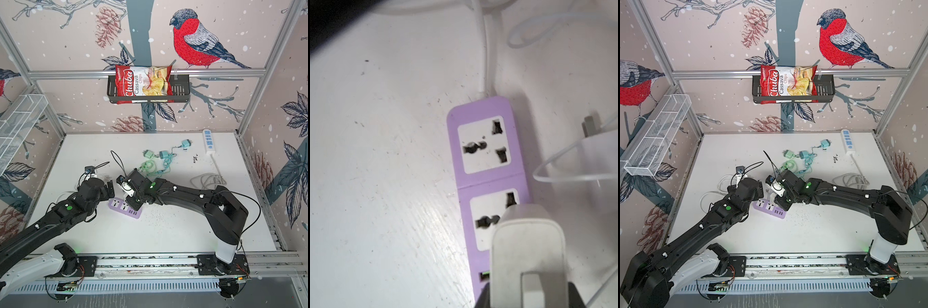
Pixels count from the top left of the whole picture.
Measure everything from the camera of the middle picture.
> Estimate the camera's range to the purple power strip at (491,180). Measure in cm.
15.9 cm.
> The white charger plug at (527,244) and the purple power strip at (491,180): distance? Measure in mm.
86 mm.
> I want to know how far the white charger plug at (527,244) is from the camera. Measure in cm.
7.3 cm.
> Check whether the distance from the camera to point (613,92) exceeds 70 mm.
Yes.
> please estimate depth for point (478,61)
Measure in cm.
21.0 cm.
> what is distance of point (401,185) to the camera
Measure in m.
0.216 m.
